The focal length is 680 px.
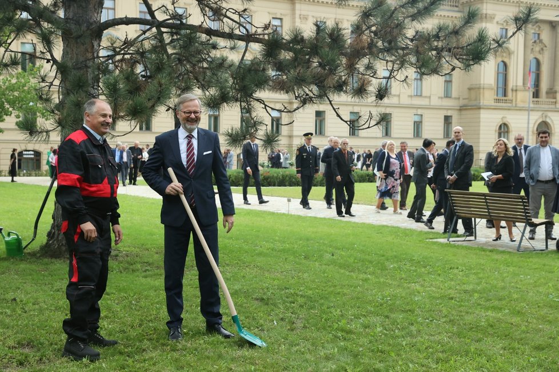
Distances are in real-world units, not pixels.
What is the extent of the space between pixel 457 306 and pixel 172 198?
3033 mm

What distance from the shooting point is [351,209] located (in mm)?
17172

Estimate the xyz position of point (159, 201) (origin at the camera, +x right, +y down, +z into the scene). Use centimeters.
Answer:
(-322, 42, 1817)

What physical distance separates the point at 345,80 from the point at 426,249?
3325 millimetres

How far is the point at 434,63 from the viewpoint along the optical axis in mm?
8234

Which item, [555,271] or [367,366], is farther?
[555,271]

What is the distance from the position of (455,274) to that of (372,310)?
2.25m

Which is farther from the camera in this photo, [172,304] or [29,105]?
[29,105]

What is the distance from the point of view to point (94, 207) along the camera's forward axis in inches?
198

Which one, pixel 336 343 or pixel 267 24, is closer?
pixel 336 343

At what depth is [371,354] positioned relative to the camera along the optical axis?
16.5 ft

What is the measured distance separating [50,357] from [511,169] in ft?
29.8

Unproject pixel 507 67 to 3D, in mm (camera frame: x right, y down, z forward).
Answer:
(18154, -9475, 53719)

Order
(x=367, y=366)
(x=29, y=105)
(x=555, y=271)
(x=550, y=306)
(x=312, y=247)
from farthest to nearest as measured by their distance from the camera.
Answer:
1. (x=29, y=105)
2. (x=312, y=247)
3. (x=555, y=271)
4. (x=550, y=306)
5. (x=367, y=366)

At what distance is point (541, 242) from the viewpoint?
1118 centimetres

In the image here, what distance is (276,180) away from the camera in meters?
28.2

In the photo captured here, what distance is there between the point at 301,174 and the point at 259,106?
28.7ft

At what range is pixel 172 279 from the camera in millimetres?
5395

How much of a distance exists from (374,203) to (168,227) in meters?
14.3

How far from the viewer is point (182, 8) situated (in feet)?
35.6

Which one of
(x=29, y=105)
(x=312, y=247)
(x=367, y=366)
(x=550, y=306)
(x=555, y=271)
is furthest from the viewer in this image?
(x=29, y=105)

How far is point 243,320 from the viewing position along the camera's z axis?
19.4 ft

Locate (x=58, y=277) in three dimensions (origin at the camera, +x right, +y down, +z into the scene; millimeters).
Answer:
(-2471, 1020, 7559)
